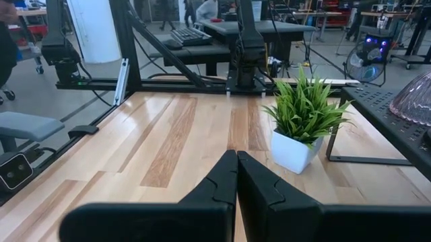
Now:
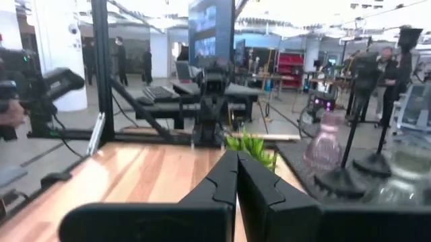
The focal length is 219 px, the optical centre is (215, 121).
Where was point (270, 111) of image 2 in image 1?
[310, 54]
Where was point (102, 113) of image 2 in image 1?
[126, 59]
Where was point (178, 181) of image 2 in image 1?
[213, 134]
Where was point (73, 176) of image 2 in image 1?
[100, 129]
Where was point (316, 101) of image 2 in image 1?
[368, 40]
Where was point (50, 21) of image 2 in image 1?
out of view
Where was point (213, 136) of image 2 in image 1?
[252, 83]
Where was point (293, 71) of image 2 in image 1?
[341, 5]
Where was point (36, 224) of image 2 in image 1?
[63, 182]
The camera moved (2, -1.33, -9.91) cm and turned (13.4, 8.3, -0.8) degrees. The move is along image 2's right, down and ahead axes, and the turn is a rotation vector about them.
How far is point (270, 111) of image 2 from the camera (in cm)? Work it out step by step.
Match in image 1: (310, 54)
Lens distortion: small
With the camera's turn undone = (310, 54) rotated by (-13.4, -8.3, 0.8) degrees = (272, 110)
Shift in x = 272 - 270 = 2 px, too small to triangulate
Estimated depth ≈ 415.2 cm
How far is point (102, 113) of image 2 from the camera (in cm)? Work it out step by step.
Match in image 1: (126, 59)
Lens distortion: small
With the camera's turn undone = (126, 59) rotated by (-13.4, -8.3, 0.8) degrees = (91, 108)
Shift in x = 91 - 102 = -11 px
Pixels from centre = 91 - 215 = -124 px
Depth = (focal length · move right - pixels from centre · move ahead) / shift = (219 · 2 - (-124) · (-9.91)) / (-11) = (438 - 1228.84) / (-11) = -790.84 / (-11) = 71.9 cm
